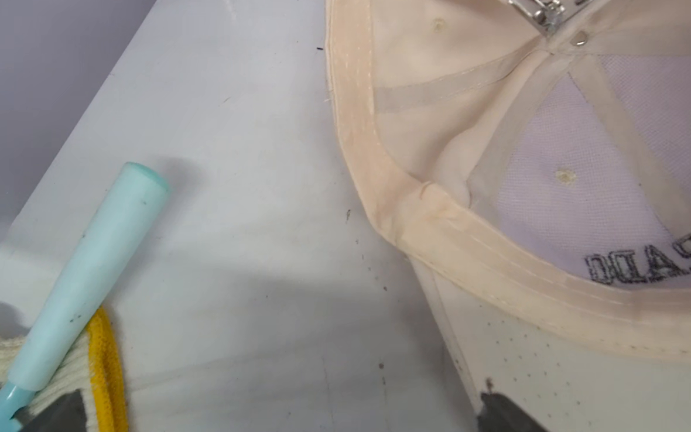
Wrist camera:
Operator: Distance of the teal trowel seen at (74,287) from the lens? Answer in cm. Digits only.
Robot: 15.5
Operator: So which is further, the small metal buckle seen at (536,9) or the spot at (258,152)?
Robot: spot at (258,152)
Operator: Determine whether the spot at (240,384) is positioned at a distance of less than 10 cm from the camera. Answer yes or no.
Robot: no
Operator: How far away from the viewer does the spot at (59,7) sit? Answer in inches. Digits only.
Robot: 10.1
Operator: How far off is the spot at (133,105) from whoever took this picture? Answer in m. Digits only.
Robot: 0.253
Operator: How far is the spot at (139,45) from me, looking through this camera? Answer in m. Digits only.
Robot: 0.285
